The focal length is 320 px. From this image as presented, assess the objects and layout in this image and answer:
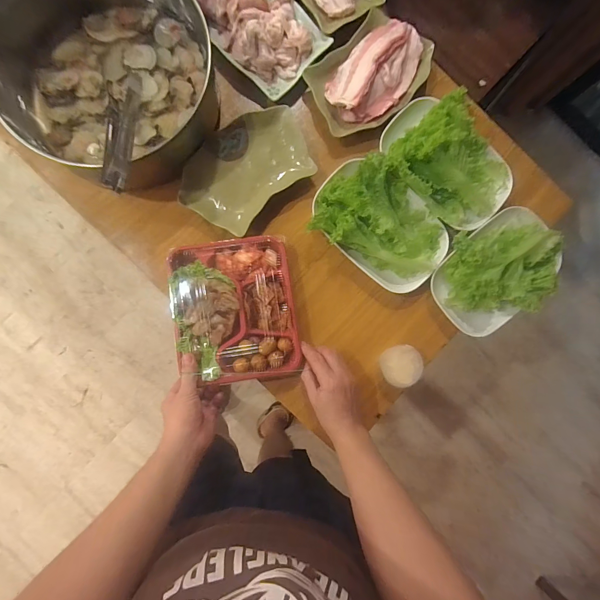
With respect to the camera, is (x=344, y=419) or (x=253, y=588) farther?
(x=344, y=419)

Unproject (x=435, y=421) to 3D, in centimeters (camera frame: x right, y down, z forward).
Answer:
(54.3, 49.3, 127.4)

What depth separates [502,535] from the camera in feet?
4.19

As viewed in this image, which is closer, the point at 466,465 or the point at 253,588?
the point at 253,588

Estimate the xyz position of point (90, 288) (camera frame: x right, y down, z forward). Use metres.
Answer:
(-0.828, -0.043, 1.264)

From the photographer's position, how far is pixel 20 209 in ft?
4.06

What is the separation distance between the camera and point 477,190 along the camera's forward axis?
522mm

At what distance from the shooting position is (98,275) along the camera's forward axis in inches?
50.01

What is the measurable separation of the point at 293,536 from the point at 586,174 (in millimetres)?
1571

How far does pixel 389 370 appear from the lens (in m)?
0.52

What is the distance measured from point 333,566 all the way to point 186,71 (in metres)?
0.71

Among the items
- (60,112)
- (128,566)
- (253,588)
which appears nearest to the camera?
(253,588)

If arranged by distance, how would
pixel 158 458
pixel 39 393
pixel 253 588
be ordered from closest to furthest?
pixel 253 588, pixel 158 458, pixel 39 393

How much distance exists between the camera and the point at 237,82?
544 mm

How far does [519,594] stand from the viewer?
1.25 metres

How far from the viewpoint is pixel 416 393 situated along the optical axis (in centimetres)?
126.8

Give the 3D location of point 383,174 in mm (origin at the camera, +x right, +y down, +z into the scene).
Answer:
(127, -191, 502)

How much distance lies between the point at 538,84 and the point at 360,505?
1418mm

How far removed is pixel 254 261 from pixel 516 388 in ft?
4.24

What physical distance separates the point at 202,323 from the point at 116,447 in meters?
1.07

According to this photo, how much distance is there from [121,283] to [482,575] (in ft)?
6.10

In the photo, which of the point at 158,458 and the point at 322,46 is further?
the point at 322,46

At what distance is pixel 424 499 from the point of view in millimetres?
1270
